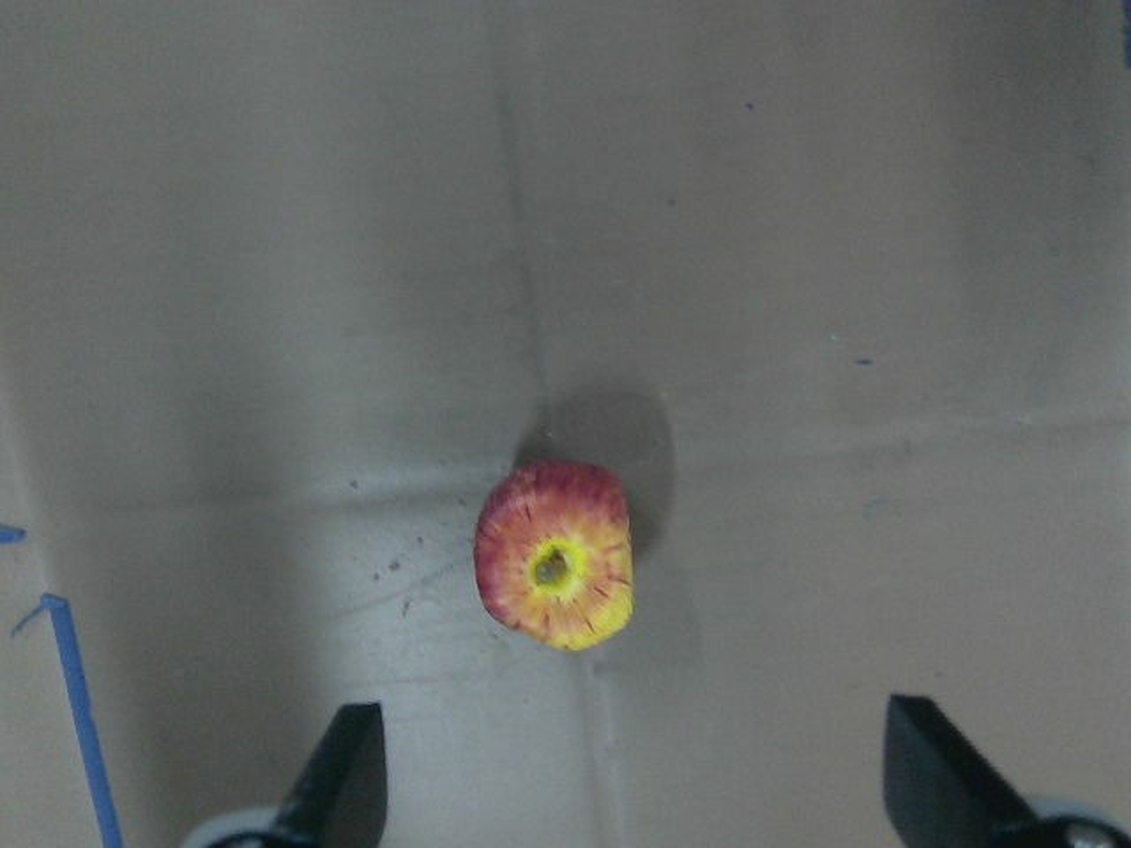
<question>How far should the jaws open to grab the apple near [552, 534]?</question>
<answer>0.056 m</answer>
